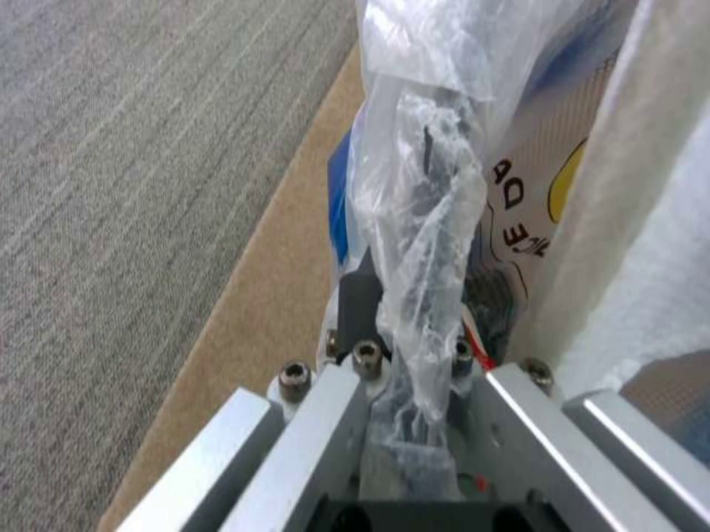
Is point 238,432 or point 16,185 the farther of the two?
point 16,185

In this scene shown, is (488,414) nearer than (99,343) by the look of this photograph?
Yes

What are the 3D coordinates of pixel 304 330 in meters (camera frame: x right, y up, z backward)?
(-0.061, -0.056, -0.432)

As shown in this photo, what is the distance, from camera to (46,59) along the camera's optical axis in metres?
0.59

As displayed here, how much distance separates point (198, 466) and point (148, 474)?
0.36 meters

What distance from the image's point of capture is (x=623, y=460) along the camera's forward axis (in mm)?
72

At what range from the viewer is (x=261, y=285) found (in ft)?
1.49

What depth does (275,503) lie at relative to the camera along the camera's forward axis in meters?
0.06

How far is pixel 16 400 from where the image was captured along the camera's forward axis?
371 millimetres

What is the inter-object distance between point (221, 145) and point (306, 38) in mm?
267

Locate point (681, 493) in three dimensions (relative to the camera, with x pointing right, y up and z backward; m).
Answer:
(0.057, -0.029, -0.062)

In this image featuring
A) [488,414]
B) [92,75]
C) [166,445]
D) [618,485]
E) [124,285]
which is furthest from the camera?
[92,75]

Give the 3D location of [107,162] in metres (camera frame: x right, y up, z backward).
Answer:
(-0.361, 0.116, -0.516)

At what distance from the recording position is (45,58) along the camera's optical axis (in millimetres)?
588

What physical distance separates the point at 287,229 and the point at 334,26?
16.10 inches

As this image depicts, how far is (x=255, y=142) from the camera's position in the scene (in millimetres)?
568

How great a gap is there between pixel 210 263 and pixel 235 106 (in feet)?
0.77

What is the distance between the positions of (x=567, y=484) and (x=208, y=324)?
42.1 centimetres

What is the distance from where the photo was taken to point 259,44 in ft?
2.21

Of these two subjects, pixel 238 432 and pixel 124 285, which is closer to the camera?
pixel 238 432

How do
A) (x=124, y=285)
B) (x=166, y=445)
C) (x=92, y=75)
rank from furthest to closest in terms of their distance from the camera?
(x=92, y=75) → (x=124, y=285) → (x=166, y=445)

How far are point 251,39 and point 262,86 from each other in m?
0.11

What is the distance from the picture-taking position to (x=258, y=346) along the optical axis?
0.42 m
